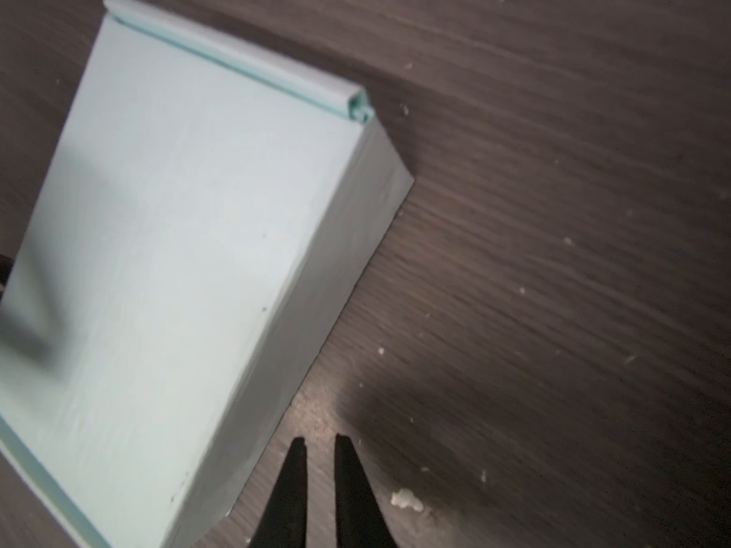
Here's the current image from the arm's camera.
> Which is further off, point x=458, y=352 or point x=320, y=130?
Point x=458, y=352
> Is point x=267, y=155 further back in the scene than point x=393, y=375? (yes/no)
No
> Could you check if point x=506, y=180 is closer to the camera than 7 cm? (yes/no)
No
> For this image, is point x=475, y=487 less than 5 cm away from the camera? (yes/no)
No
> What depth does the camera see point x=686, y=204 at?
10.3 cm
